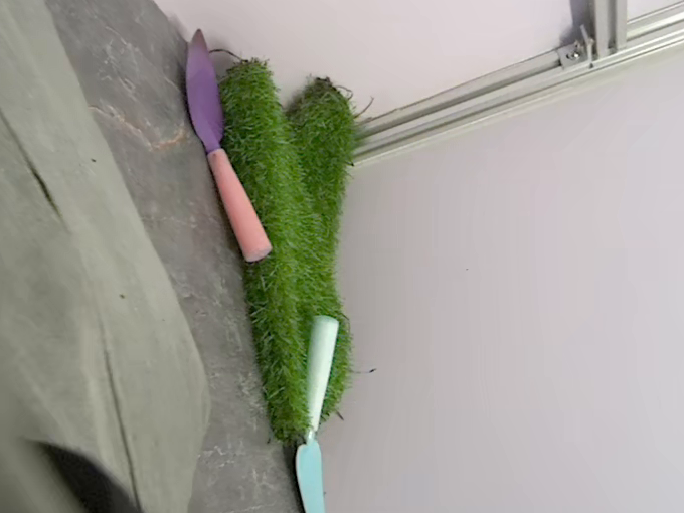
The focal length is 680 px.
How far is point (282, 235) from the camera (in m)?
0.634
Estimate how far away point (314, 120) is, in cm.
77.0
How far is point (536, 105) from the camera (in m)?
0.781
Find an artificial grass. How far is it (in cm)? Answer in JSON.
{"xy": [289, 149], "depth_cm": 68.3}
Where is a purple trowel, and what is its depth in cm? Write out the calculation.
Location: (202, 81)
Edges: (188, 49), (256, 261)
Size in pixels = √((256 − 188)² + (261 − 49)²) = 223 px
Real size ≈ 19.1 cm
Distance = focal length × real size ÷ size in pixels = 680 × 19.1 ÷ 223 = 58.2 cm
